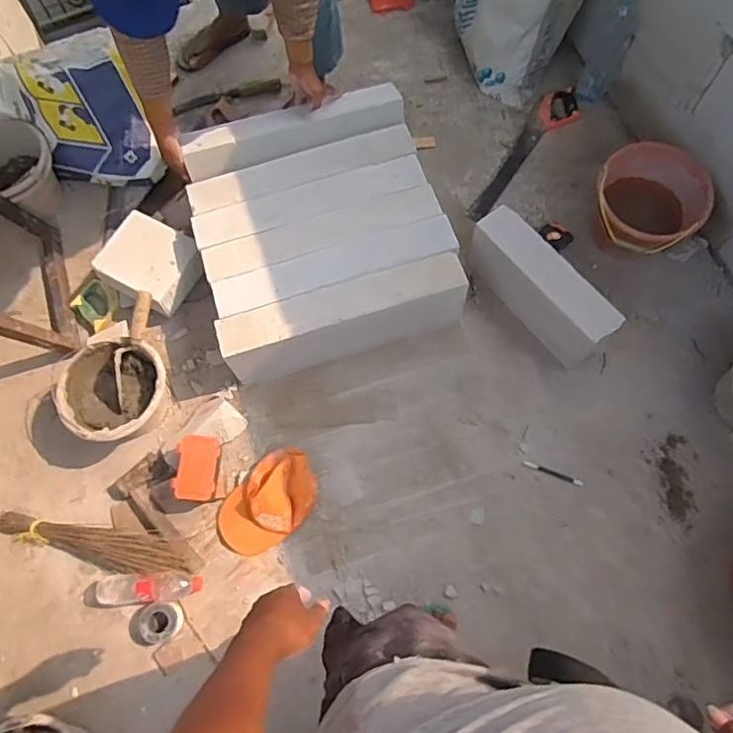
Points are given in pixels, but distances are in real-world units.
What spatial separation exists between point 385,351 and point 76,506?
868 millimetres

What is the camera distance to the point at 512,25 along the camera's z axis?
1675mm

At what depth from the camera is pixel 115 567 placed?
1.36m

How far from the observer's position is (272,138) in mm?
1534

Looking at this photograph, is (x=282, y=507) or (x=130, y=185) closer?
(x=282, y=507)

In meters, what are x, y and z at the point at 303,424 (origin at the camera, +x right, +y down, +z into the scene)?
(-0.163, 0.150, 1.459)

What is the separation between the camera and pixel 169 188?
1.72 metres

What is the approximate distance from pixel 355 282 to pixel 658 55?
1097 millimetres

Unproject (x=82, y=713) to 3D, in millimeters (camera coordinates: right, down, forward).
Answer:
(-625, 764, 1240)

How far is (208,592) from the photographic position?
4.295ft

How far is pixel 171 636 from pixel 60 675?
0.31 m

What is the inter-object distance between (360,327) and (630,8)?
118.7cm

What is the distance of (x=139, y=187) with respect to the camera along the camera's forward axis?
168.8 cm

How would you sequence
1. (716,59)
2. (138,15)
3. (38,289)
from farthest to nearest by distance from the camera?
(38,289), (716,59), (138,15)

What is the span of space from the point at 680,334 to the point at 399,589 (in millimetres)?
1022

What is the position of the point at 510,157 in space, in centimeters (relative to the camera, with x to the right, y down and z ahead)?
(44.4, -64.3, 173.7)

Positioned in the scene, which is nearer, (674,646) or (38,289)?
(674,646)

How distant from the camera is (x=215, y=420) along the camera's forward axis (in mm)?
1424

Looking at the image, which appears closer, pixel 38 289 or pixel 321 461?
pixel 321 461

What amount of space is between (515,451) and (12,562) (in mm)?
1263

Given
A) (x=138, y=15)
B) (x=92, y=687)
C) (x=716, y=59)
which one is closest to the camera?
(x=138, y=15)

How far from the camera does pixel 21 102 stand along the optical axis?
5.126 feet

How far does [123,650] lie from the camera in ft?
4.25
